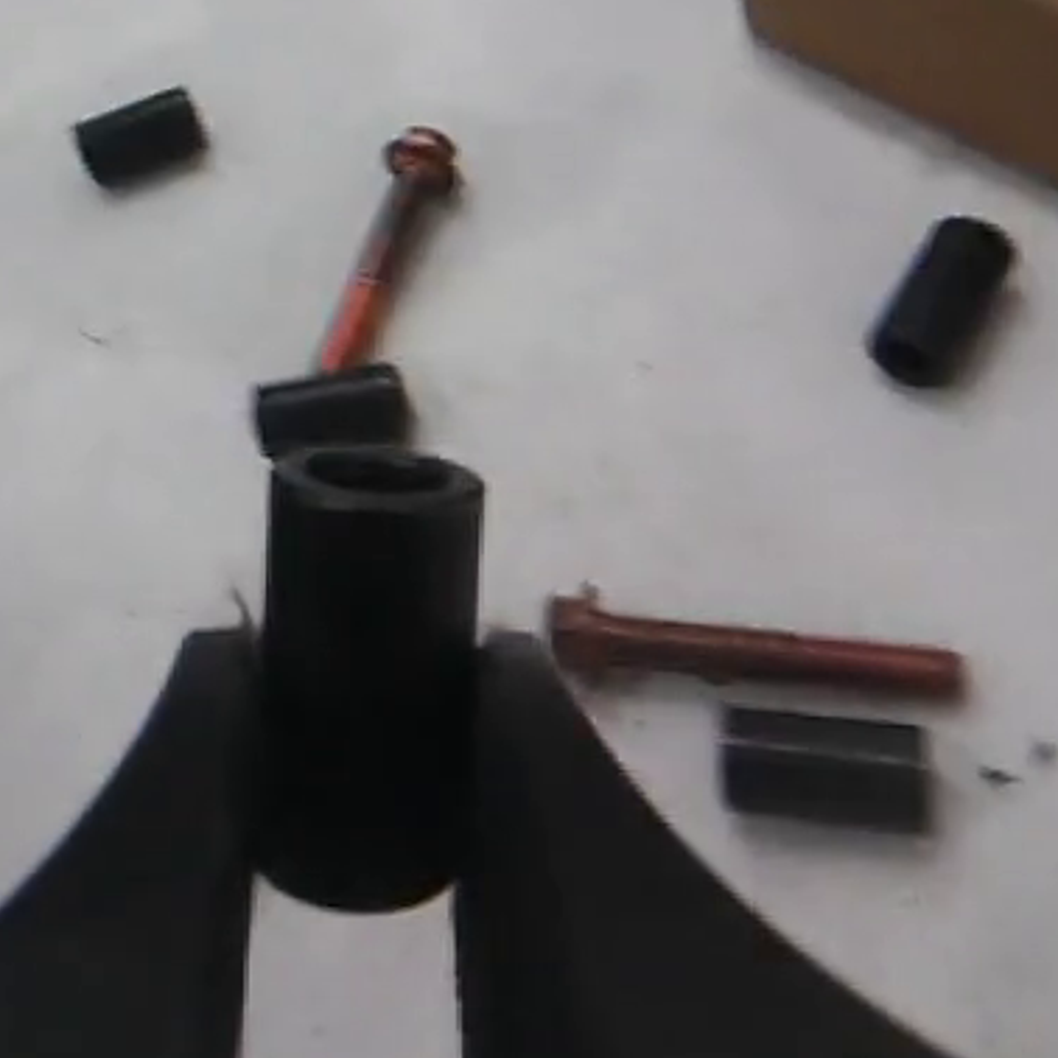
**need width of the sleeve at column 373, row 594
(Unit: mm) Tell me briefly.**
The sleeve at column 373, row 594 measures 16 mm across.

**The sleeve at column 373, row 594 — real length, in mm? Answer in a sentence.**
Judging from the image, the sleeve at column 373, row 594 is about 36 mm long.

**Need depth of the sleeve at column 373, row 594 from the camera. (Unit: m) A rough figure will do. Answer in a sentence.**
From where the picture was taken, the sleeve at column 373, row 594 is about 0.10 m away.

